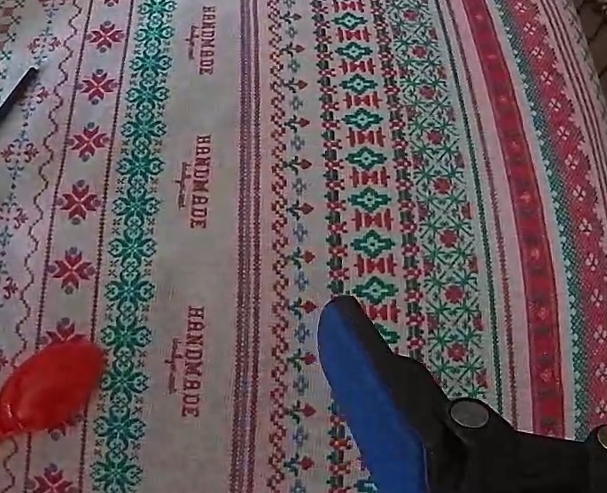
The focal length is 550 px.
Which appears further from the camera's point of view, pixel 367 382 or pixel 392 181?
pixel 392 181

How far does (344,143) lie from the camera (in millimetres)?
224

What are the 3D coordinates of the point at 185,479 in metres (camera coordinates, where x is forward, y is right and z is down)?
(0.180, -0.037, 0.084)

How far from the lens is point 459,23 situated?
247 millimetres

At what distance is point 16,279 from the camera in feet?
0.638

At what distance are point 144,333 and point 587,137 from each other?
21.1 cm

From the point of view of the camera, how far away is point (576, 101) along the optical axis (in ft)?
0.768

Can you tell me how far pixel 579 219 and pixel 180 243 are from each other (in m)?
0.168

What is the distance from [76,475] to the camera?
17.6cm

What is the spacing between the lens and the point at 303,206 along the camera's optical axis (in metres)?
0.214

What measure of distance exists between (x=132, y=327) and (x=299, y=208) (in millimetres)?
78

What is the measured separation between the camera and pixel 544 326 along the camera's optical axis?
20.3 cm

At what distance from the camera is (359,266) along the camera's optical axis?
0.209 metres

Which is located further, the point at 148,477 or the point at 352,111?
the point at 352,111

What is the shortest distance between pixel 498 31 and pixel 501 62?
0.019 metres

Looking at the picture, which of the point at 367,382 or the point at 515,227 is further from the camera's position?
the point at 515,227

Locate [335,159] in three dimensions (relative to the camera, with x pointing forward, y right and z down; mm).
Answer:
(222, 13, -35)

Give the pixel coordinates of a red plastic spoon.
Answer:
[37,391]
